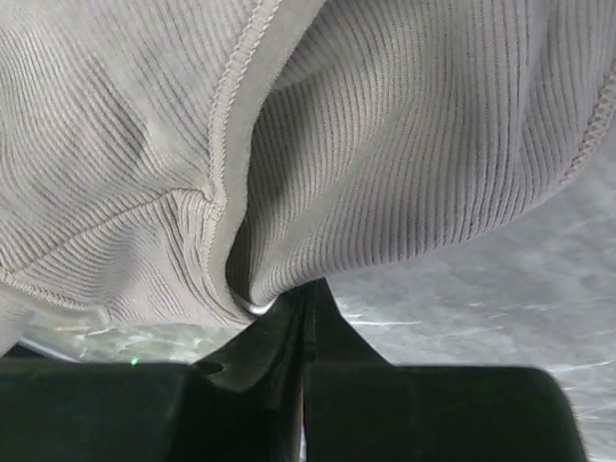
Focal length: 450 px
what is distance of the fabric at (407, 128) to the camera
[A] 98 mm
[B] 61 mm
[A] 98 mm
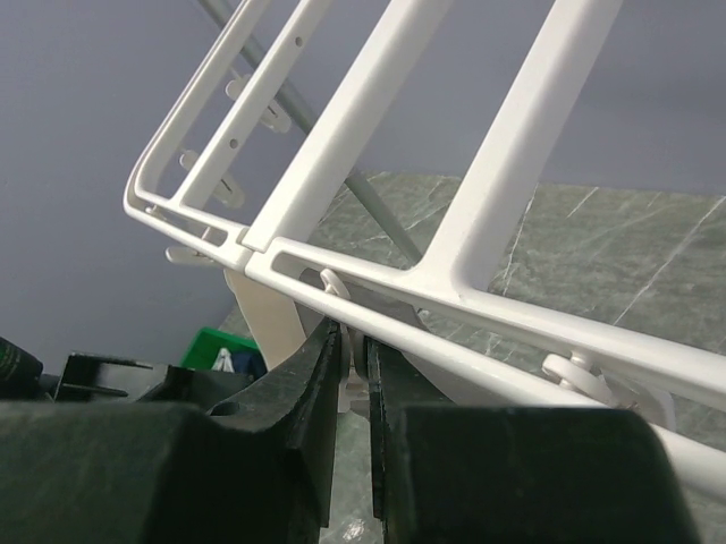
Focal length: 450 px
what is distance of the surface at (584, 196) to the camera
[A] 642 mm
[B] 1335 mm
[A] 642 mm
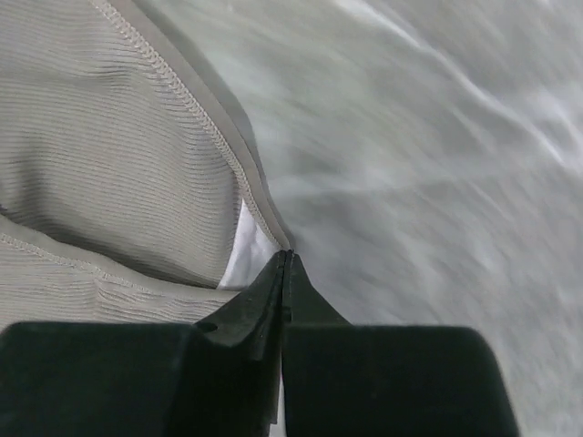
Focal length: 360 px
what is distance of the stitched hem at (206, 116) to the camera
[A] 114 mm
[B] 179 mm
[A] 114 mm
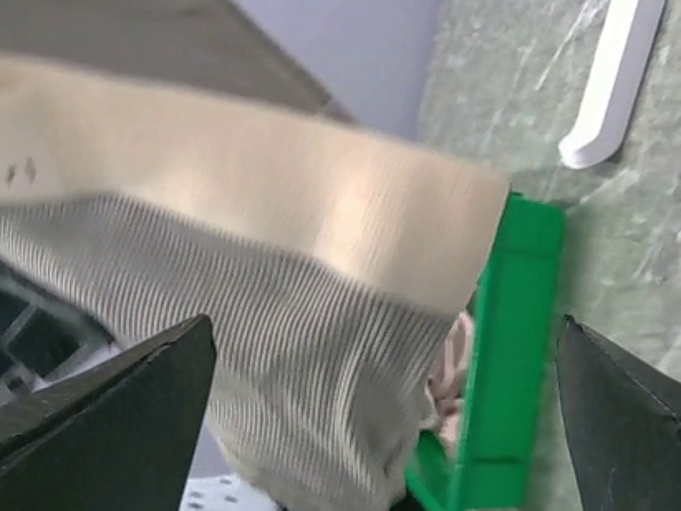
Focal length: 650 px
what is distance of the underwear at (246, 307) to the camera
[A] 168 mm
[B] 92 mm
[A] 168 mm
